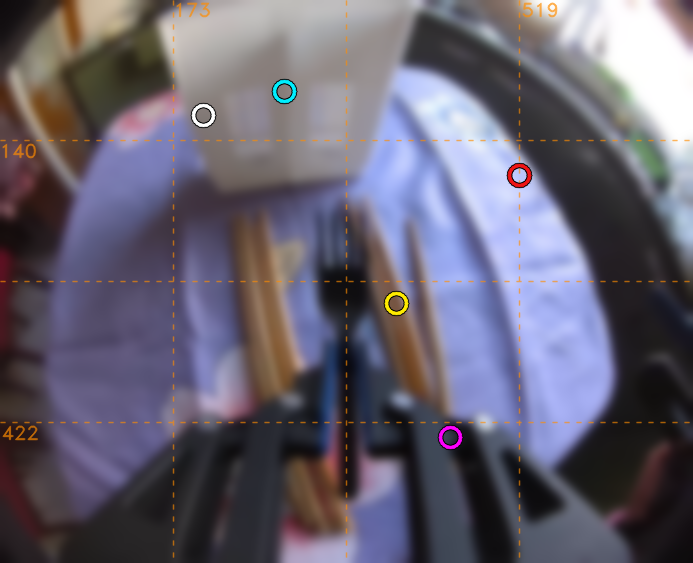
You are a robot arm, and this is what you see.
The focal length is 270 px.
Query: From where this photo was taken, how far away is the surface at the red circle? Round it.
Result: 27 cm.
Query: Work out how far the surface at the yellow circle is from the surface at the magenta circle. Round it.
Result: 12 cm.
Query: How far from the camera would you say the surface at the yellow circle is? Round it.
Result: 18 cm.
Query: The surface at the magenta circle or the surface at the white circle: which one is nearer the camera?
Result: The surface at the magenta circle.
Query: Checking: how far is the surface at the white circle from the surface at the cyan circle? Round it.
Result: 5 cm.
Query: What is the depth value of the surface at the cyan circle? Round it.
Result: 13 cm.
